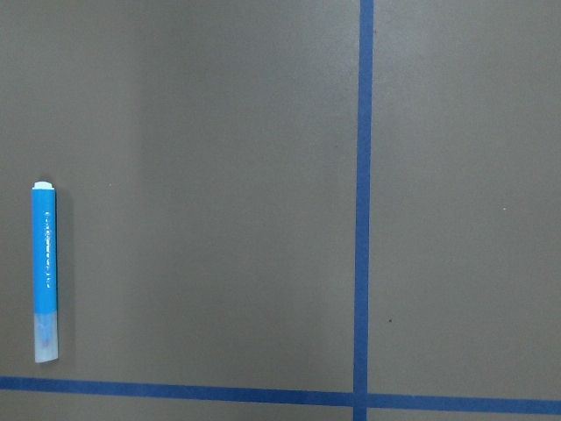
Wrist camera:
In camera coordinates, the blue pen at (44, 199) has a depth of 30.4 cm.
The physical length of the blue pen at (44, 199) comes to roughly 13.4 cm.
